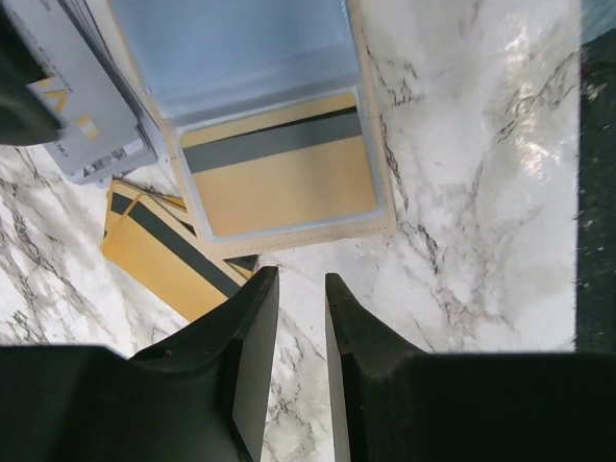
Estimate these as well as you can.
Q: Estimate how far from the lens the spot at (x=456, y=254) is. In cm, please. Just the number.
A: 20.6
Q: Tell me the distance from the camera to the spot at (x=593, y=245). In cm, please. Just the number.
A: 20.9
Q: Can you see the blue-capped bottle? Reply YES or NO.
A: NO.
Q: At which pixel can you see any grey-blue cards, and how far away, in cm?
A: (x=83, y=92), 19.3 centimetres
